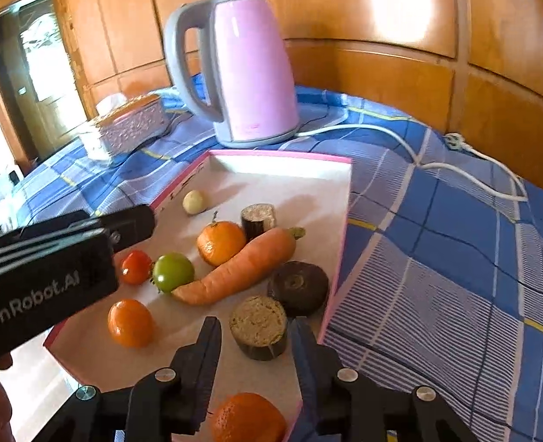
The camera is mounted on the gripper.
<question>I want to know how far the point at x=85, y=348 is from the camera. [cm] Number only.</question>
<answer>16</answer>
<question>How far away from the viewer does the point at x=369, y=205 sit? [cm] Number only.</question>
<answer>28</answer>
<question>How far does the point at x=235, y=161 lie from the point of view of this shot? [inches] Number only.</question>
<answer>13</answer>
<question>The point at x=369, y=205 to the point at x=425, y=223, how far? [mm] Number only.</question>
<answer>66</answer>
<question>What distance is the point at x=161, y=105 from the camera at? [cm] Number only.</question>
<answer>50</answer>
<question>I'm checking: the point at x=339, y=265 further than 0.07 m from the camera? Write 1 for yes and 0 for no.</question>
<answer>1</answer>
